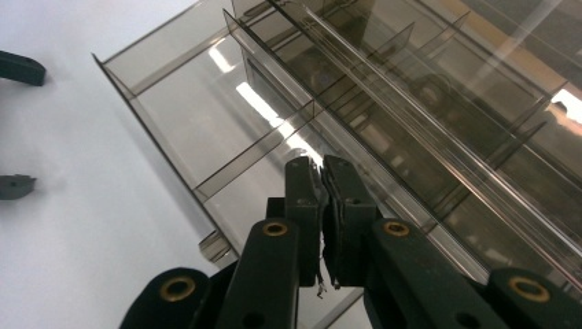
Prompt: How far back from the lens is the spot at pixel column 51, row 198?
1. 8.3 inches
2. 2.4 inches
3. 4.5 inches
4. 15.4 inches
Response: 1. 8.3 inches

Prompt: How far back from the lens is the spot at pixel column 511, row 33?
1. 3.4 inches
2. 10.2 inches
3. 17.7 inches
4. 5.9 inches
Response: 2. 10.2 inches

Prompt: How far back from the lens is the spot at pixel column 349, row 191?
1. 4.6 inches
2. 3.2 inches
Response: 2. 3.2 inches

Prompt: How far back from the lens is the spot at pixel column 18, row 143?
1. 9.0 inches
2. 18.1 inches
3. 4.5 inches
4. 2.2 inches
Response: 1. 9.0 inches

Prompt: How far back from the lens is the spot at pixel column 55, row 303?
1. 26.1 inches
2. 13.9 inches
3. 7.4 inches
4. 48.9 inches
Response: 3. 7.4 inches

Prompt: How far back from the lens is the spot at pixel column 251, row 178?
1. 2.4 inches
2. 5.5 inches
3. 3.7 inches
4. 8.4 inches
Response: 4. 8.4 inches

